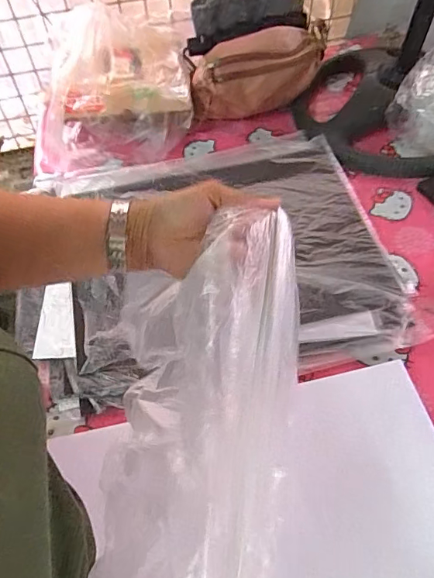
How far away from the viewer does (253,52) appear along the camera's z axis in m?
0.892

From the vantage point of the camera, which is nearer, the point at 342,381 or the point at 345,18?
the point at 342,381

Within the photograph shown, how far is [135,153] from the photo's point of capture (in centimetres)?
91.6

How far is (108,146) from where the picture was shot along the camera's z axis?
0.921 meters

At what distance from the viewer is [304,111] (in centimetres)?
99.5

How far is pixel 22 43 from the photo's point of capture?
1021 mm

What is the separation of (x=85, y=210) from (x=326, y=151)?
616 millimetres

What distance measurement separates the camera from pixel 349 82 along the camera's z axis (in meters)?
1.045

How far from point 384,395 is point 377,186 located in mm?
433

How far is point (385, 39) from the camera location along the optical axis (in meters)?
1.095

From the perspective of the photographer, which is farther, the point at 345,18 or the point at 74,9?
the point at 345,18

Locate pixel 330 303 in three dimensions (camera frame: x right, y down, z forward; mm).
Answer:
(166, 23, 671)

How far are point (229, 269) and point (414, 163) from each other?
0.678 metres

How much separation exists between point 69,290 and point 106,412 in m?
0.215

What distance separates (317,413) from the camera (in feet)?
1.902

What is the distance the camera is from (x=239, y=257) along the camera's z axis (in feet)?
1.104

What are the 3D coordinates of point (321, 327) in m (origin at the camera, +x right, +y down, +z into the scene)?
(0.151, 0.058, 0.665)

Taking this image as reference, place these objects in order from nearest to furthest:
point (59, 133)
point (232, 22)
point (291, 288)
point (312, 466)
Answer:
point (291, 288) < point (312, 466) < point (59, 133) < point (232, 22)

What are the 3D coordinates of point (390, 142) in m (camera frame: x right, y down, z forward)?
(0.337, -0.281, 0.915)

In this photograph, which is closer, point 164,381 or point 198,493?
point 198,493

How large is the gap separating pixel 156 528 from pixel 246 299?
0.168 metres

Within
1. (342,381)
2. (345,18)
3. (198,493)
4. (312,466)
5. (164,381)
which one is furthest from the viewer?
(345,18)

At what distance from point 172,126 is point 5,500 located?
819 millimetres
